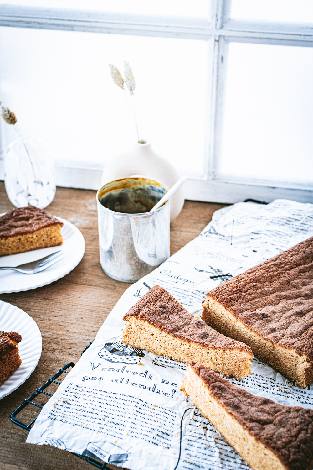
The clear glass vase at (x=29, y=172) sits 29.9 in from the camera.
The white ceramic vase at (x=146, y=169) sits 27.5 in from the camera.
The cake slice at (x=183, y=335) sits 21.6 in from the camera.
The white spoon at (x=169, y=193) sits 25.1 in from the camera.
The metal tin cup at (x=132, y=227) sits 24.1 in from the camera.
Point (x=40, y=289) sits 25.6 in from the camera.
